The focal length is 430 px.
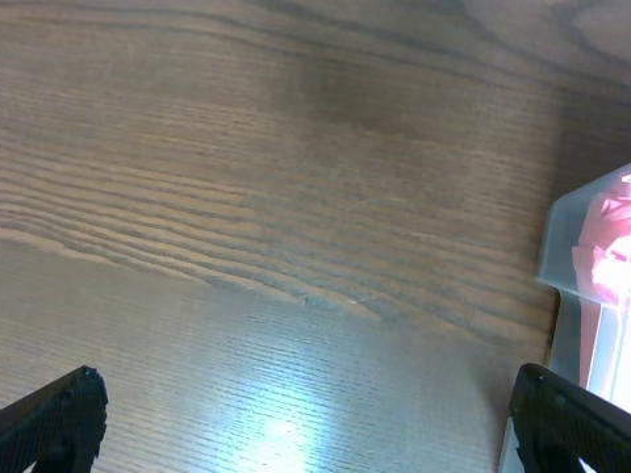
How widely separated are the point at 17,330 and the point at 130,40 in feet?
0.86

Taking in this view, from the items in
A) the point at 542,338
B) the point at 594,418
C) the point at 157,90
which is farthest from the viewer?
the point at 157,90

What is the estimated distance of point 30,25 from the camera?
35.7 cm

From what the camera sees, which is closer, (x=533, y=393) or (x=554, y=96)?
(x=533, y=393)

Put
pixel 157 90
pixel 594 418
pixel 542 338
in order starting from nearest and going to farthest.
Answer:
pixel 594 418 < pixel 542 338 < pixel 157 90

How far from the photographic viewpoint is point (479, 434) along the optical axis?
1.056 ft

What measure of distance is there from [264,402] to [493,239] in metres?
0.22

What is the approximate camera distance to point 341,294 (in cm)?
33.2

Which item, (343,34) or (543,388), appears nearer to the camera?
(543,388)

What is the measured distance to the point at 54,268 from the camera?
1.139ft

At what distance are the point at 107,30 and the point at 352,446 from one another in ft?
1.29

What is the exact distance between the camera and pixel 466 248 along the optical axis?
0.33m

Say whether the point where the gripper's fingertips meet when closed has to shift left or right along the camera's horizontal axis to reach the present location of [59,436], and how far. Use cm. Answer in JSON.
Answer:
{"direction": "left", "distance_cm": 4.5}

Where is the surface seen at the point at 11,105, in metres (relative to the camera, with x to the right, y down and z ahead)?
(-0.264, -0.113, 0.356)

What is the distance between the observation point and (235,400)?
0.33 meters

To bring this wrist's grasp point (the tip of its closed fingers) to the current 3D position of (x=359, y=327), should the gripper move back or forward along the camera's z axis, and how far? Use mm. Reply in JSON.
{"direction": "forward", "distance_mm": 235}

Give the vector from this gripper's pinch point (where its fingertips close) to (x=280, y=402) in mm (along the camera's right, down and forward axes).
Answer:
(-23, 96, 236)

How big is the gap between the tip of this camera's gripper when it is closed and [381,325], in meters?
0.24

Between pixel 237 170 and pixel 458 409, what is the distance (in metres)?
0.25

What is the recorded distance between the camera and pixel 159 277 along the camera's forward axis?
0.34 m

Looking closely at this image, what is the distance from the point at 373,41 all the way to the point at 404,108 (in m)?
0.06

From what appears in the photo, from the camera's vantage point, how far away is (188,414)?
335 mm

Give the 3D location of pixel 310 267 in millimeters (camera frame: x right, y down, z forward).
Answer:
(-4, 24, 334)

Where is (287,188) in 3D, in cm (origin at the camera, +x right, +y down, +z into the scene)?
(-2.3, -3.8, 33.8)

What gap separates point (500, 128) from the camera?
33.0cm

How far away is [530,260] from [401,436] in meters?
0.16

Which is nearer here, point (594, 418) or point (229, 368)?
point (594, 418)
